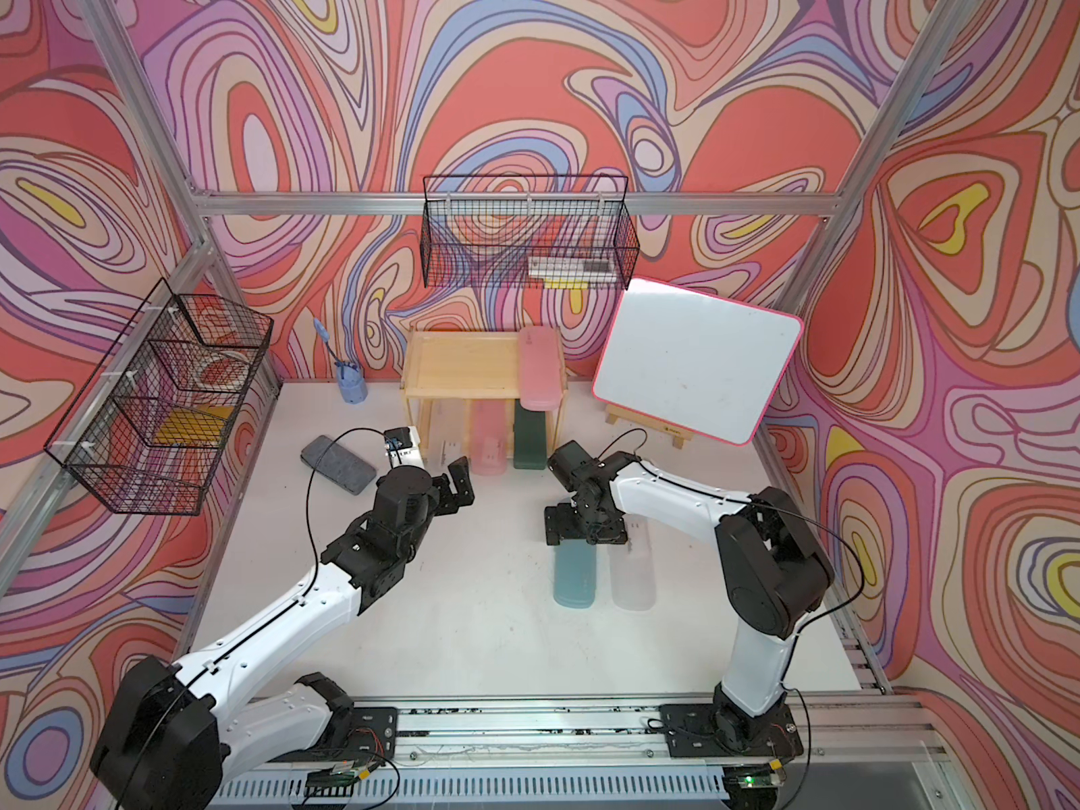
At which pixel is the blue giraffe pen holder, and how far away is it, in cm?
(353, 387), 114.7 cm
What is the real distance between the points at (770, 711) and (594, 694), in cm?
25.6
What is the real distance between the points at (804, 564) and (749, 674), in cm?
18.2
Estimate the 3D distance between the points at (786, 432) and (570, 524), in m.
0.61
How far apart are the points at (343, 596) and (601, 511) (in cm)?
39.6
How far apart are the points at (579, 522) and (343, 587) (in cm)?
41.2
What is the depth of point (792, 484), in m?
1.09
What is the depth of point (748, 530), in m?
0.50
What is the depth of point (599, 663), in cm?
83.1
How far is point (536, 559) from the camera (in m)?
0.93
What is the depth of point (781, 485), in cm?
106.3
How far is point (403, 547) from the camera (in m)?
0.63
